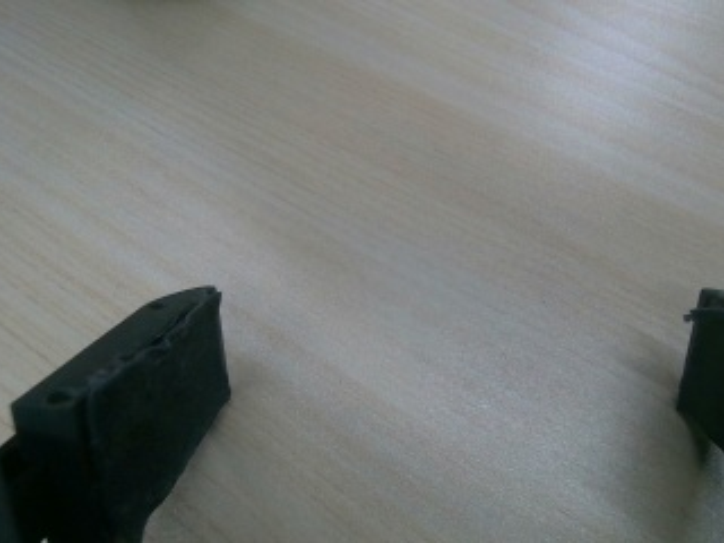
Q1. Point (713, 168) or point (195, 308), farther from camera? Answer in a sentence.
A1. Checking point (713, 168) against point (195, 308), the farther from the camera turns out to be point (713, 168).

Q2. Quick one: depth of point (632, 222) in m? Answer in a sentence.
A2. The z-distance from the camera to point (632, 222) is 0.113 m.

Q3. How far is point (700, 161) from me, looking through this camera in m? Answer in a sentence.
A3. Point (700, 161) has a depth from the camera of 0.120 m.

Q4. Please tell me the depth of point (159, 143) as seen from the camera. (Unit: m) Answer in a sentence.
A4. Measured from the camera, point (159, 143) is 0.135 m away.

Q5. how far is point (489, 243) from point (195, 308) in real life
(Unit: m) Answer in a sentence.
A5. Measured point to point, point (195, 308) and point (489, 243) are 0.068 m apart.

Q6. Camera distance of point (489, 243) in m? Answer in a sentence.
A6. The z-distance from the camera to point (489, 243) is 0.114 m.

Q7. What depth would a depth sensor at the camera report for point (634, 385) in m? Answer in a sentence.
A7. The camera's distance to point (634, 385) comes out to 0.096 m.

